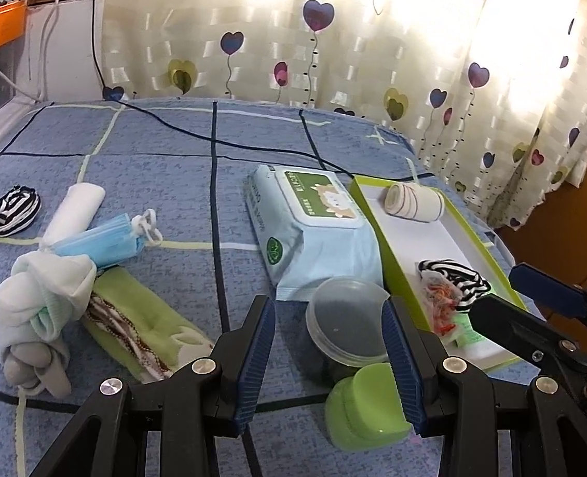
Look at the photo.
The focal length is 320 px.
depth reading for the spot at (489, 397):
6 centimeters
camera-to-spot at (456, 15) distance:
47 centimeters
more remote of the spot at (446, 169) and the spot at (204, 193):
the spot at (446, 169)
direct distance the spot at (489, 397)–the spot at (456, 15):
70 centimeters
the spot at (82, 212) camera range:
27 centimeters
